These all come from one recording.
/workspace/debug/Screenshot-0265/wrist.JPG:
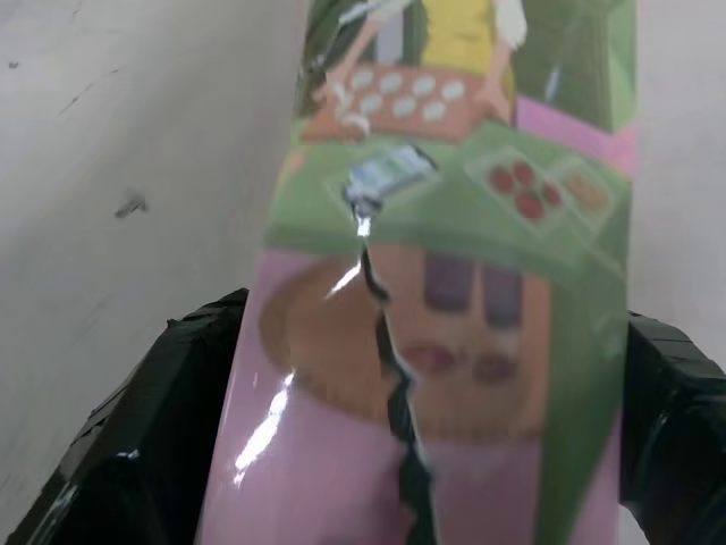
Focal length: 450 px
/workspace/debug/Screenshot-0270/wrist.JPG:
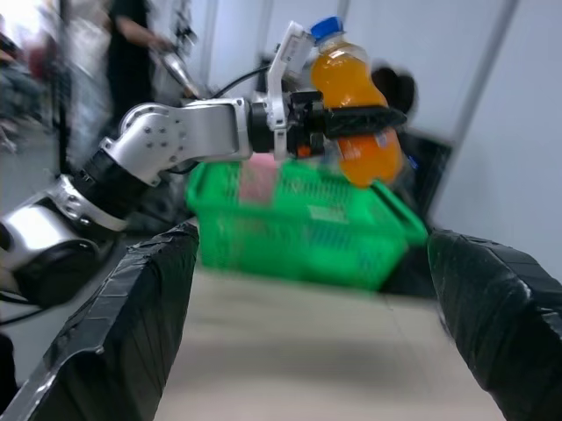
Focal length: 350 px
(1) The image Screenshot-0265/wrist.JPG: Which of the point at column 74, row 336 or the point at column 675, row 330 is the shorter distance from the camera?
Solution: point at column 675, row 330
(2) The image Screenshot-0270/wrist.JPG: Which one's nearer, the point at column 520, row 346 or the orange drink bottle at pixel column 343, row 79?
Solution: point at column 520, row 346
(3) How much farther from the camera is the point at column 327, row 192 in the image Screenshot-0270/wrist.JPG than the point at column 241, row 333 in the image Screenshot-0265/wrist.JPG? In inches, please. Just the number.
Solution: 29.9
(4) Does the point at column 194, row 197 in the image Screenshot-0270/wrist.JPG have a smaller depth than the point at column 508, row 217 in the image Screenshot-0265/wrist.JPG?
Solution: no
